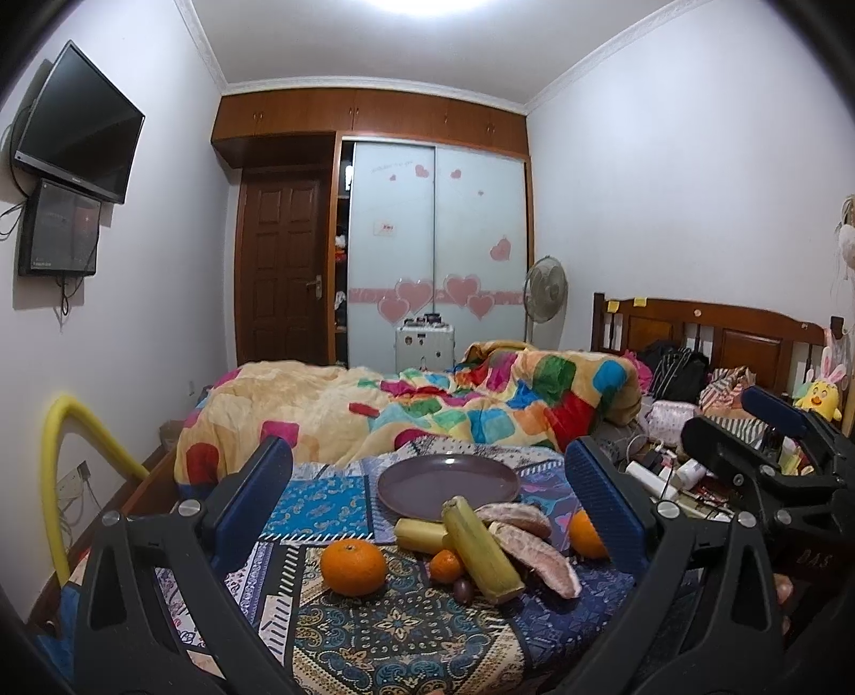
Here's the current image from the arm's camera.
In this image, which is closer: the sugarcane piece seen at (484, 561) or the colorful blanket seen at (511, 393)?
the sugarcane piece
